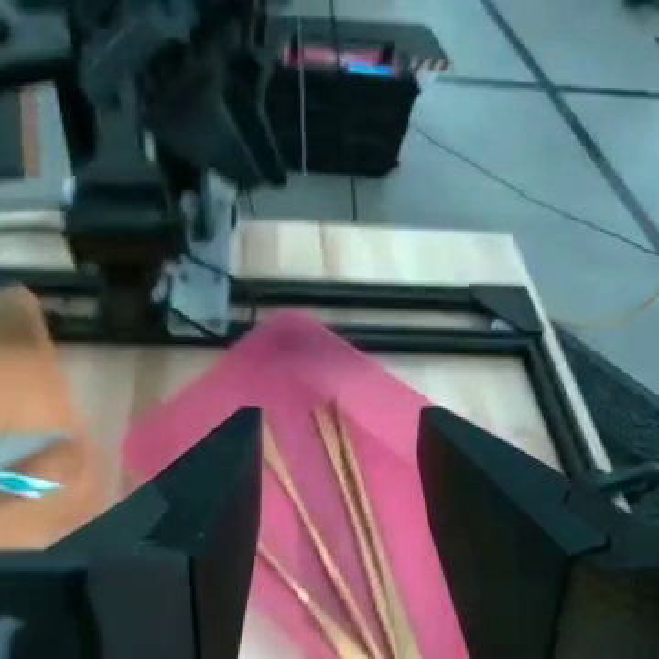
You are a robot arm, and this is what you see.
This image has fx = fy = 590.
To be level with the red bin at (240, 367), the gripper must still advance 353 millimeters.
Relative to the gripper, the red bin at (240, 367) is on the left.
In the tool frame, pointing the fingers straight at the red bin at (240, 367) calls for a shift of 49 millimeters left and 143 millimeters down.
